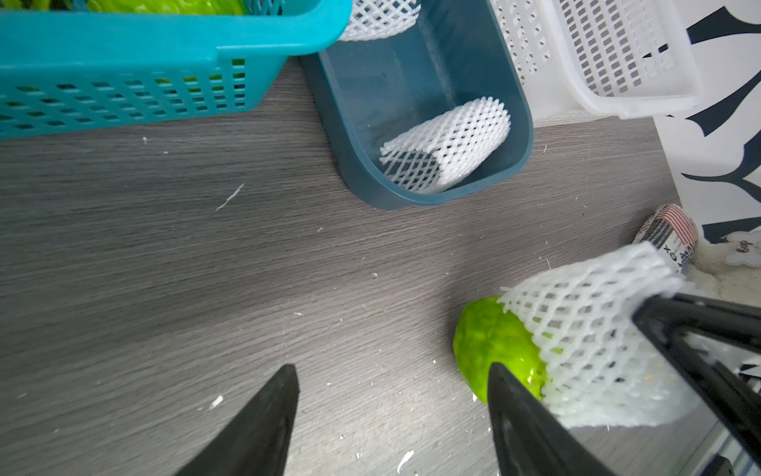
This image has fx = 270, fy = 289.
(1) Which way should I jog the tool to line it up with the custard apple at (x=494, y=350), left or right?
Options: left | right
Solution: right
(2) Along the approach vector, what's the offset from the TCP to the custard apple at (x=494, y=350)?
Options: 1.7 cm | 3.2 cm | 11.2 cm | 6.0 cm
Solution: 6.0 cm
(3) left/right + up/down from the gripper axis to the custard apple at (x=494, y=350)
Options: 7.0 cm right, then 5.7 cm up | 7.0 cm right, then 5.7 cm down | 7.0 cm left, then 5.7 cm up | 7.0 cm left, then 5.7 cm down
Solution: 7.0 cm right, then 5.7 cm down
